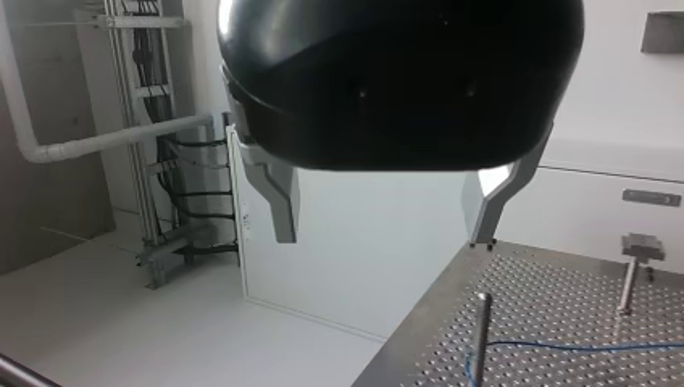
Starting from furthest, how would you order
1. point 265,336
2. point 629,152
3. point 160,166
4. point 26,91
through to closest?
1. point 26,91
2. point 160,166
3. point 265,336
4. point 629,152

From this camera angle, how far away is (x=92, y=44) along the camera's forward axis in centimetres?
227.0

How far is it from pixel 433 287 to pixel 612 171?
2.292ft

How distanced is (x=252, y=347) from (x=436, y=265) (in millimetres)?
700

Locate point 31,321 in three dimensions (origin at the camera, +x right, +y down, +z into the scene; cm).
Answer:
(-119.1, 42.5, 185.0)

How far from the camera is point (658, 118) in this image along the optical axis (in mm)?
1308

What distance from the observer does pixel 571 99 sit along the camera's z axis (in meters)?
1.38

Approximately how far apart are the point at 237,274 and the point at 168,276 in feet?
1.00

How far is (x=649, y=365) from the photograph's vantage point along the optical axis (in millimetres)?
557

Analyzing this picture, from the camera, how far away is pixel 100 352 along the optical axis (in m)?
1.67

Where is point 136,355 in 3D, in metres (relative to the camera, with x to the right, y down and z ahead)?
(-0.710, 0.493, 1.652)

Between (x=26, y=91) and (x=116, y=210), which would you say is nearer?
(x=26, y=91)

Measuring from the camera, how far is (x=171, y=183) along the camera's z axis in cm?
209.3

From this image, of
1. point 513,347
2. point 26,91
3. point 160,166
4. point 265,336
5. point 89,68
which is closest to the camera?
point 513,347

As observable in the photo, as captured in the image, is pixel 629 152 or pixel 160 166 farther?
pixel 160 166

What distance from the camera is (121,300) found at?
199.2cm

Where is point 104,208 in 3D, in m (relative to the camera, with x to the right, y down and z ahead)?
(-1.276, -0.001, 2.577)

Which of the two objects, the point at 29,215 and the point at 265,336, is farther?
the point at 29,215

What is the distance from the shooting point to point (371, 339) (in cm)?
171.8

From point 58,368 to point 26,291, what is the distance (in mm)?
650

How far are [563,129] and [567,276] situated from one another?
79.7 centimetres

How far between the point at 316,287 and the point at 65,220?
144.6cm

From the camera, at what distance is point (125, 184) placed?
2.51 m
